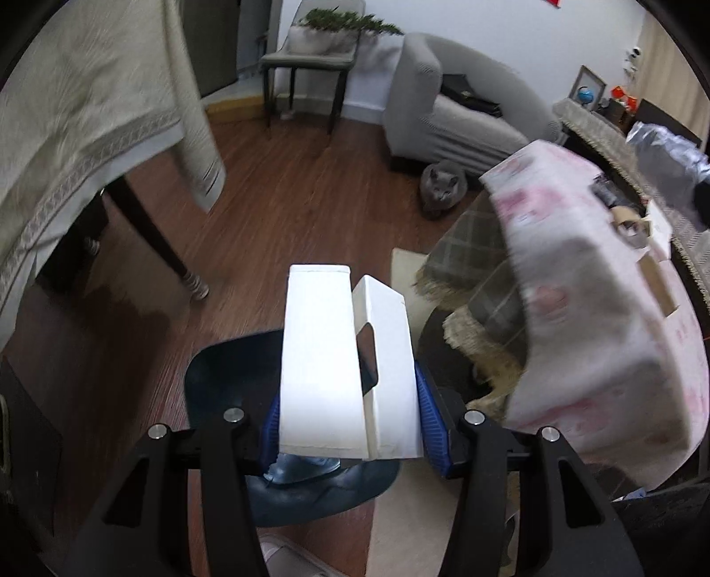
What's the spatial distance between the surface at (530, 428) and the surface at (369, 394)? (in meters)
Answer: Best guess: 0.173 meters.
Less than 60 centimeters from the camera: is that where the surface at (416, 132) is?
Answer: No
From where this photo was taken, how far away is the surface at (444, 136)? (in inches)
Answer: Somewhere near 34.8 inches.
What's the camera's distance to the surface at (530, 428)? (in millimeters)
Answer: 166 millimeters.
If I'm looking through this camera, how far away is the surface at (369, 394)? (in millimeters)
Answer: Roughly 91 millimeters.
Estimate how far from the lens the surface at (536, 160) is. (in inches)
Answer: Maybe 8.1 inches.
